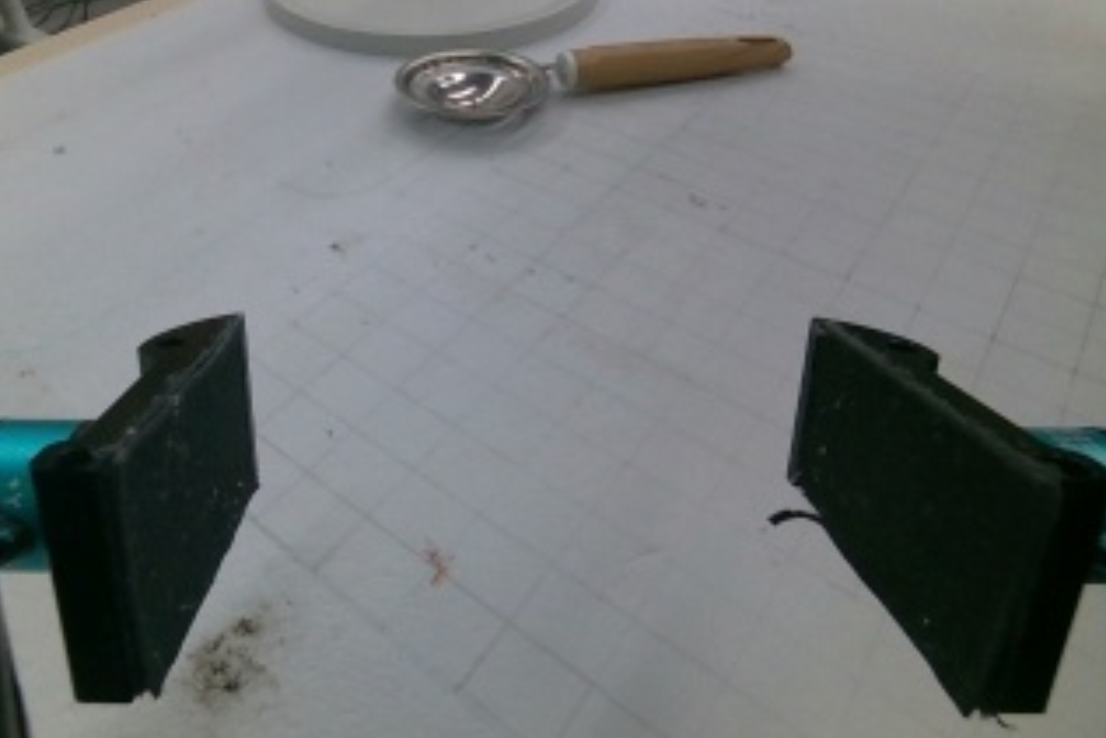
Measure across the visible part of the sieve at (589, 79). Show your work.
Actual size: about 17.7 cm
Opposite edges: (397, 89), (746, 72)
Size in pixels = sqrt((746 - 397)^2 + (89 - 72)^2) = 349 px
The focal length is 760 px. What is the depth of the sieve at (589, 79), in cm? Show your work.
Distance from the camera = focal length * actual size / size in pixels = 760 * 17.7 / 349 = 38.5 cm
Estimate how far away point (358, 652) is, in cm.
17.9
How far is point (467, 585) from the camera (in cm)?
19.0
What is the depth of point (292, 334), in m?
0.256
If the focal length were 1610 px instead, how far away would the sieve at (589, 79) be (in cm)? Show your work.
Distance from the camera = focal length * actual size / size in pixels = 1610 * 17.7 / 349 = 81.7 cm
